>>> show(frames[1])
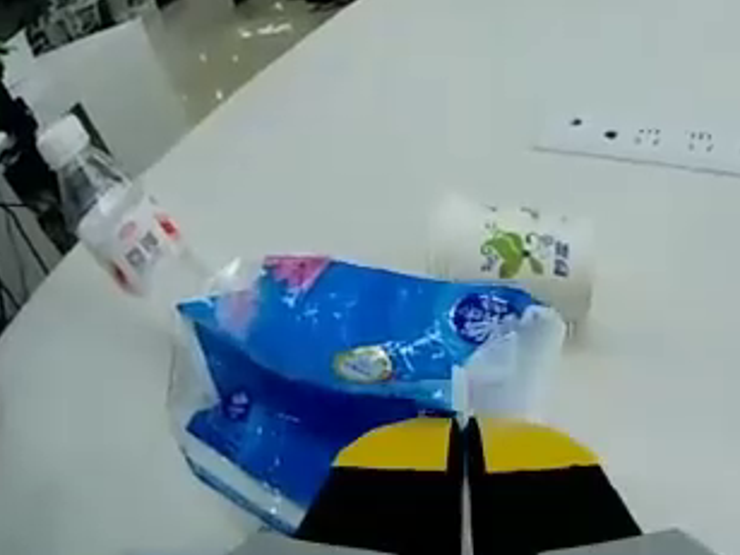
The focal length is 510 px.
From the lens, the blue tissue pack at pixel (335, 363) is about 15.5 cm away.
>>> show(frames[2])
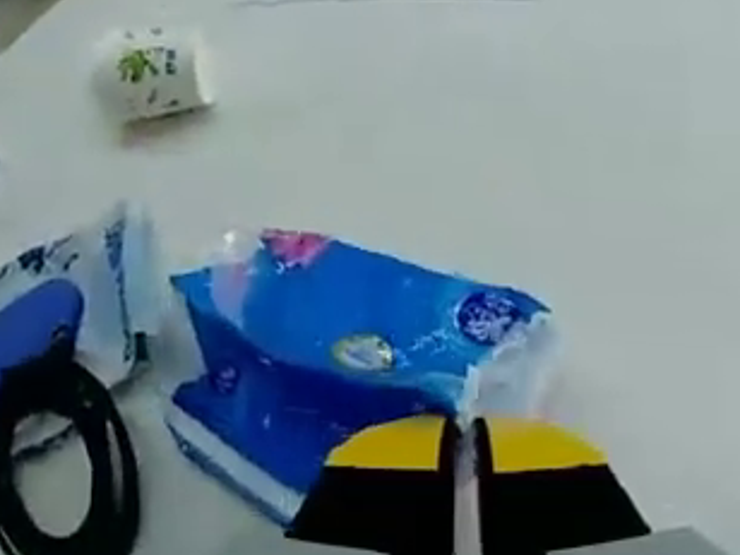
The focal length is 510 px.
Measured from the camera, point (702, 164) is 21.5 cm away.
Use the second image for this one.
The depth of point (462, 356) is 13.6 cm.
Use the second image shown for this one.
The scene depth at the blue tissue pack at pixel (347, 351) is 15.0 cm.
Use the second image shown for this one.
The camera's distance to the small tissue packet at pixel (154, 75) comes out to 29.2 cm.
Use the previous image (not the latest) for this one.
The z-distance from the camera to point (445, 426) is 10.9 cm.
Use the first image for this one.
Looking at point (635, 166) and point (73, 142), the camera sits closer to point (73, 142).
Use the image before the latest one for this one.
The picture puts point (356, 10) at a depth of 75.0 cm.
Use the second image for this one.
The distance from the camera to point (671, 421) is 15.9 cm.
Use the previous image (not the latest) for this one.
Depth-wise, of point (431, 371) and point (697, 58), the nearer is point (431, 371).
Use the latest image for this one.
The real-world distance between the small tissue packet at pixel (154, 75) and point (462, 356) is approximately 27.3 cm.
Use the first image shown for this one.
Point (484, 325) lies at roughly 14.6 cm from the camera.
